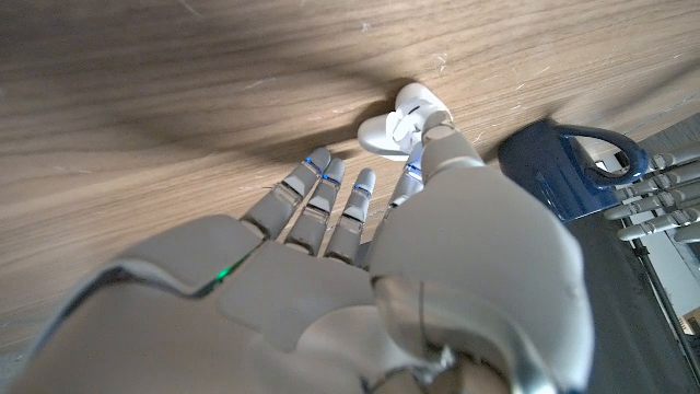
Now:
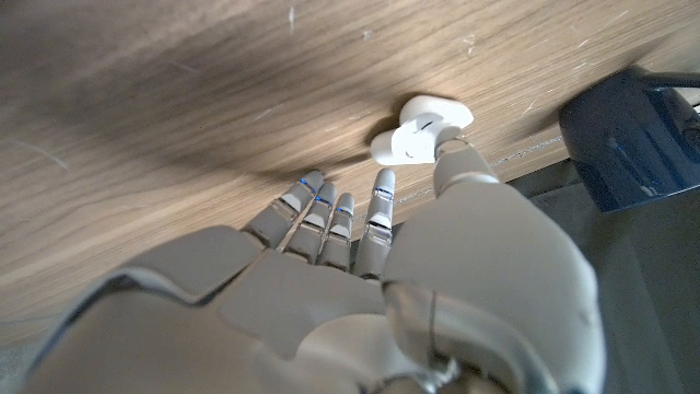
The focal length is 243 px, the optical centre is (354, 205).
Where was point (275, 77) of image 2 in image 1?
[275, 46]
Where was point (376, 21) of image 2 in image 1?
[375, 16]
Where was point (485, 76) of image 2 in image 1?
[449, 97]
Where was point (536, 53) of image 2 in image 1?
[488, 86]
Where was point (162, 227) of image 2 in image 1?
[99, 206]
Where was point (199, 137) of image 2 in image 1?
[180, 94]
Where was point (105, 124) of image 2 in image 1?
[74, 49]
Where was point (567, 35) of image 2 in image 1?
[510, 76]
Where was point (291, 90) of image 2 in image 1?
[287, 64]
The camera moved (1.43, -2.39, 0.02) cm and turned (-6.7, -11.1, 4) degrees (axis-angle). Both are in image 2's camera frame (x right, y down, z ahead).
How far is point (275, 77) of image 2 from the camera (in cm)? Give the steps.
Same point in image 1: (275, 46)
Lens distortion: small, but non-square pixels can throw off triangulation
Depth ≈ 10.0 cm
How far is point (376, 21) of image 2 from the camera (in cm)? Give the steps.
Same point in image 1: (375, 16)
Lens distortion: small, but non-square pixels can throw off triangulation
Depth ≈ 9.3 cm
